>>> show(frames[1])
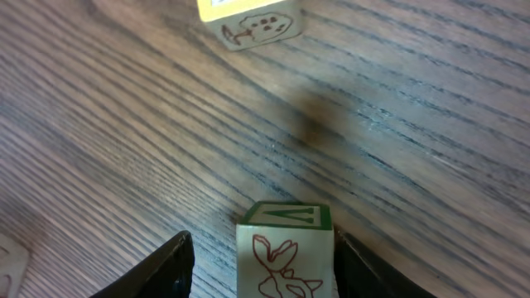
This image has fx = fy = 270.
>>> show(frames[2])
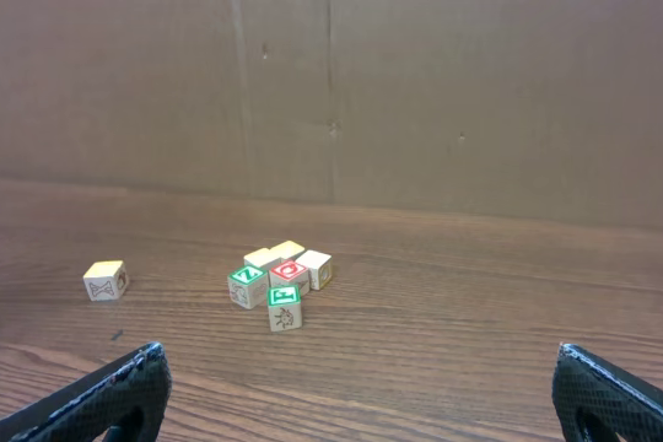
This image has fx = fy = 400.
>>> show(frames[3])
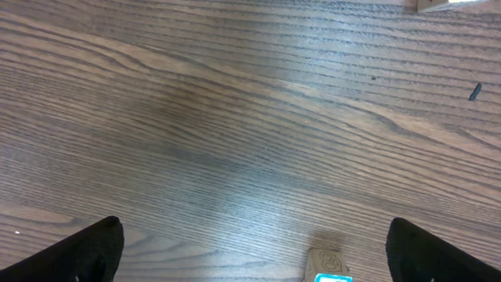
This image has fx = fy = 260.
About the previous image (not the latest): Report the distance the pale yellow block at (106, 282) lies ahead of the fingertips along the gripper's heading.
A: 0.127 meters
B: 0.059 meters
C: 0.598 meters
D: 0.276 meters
D

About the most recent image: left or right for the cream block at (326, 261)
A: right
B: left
A

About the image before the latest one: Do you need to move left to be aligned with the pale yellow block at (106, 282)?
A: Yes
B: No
A

